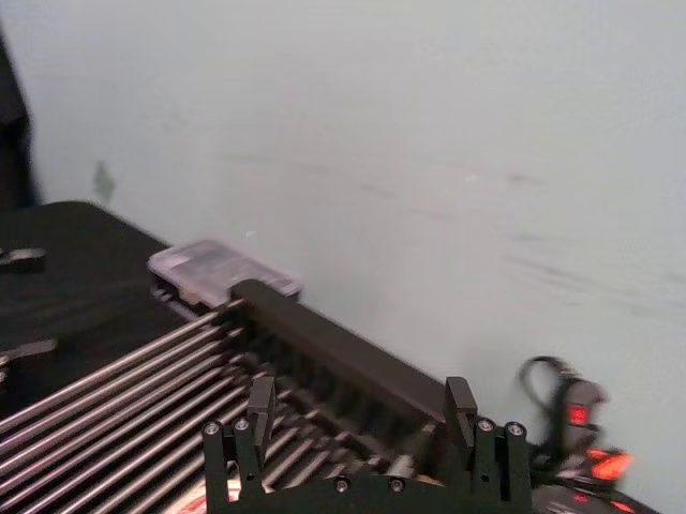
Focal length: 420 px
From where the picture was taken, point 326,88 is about 14.4 inches away.
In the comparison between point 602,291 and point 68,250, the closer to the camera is point 602,291.
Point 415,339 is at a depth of 15.7 inches.
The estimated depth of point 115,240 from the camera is 24.3 inches.
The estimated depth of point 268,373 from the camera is 15.0 inches.
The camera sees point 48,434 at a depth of 11.0 inches.
